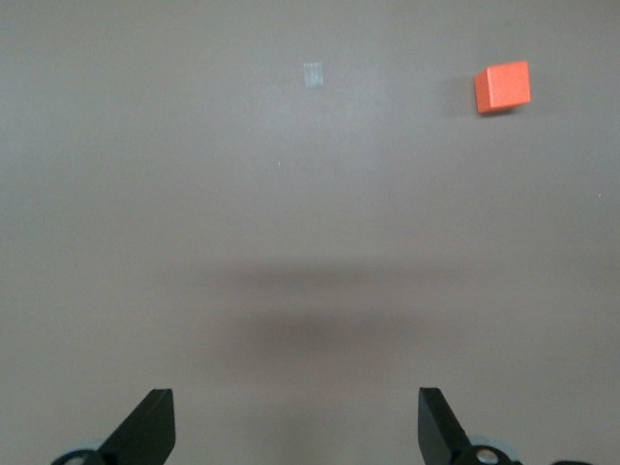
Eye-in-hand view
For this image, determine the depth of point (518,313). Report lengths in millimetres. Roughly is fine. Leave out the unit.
588
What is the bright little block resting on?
The block is resting on a plain grey surface.
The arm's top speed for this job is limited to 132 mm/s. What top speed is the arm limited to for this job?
The arm is limited to a top speed of 132 mm/s.
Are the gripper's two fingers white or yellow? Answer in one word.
Black
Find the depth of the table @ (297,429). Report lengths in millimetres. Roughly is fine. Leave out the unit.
633
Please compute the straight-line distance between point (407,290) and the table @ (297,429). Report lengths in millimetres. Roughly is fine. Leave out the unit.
276
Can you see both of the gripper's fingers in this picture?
Yes, both fingers are visible along the bottom edge.
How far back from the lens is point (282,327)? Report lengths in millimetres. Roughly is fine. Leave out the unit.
610
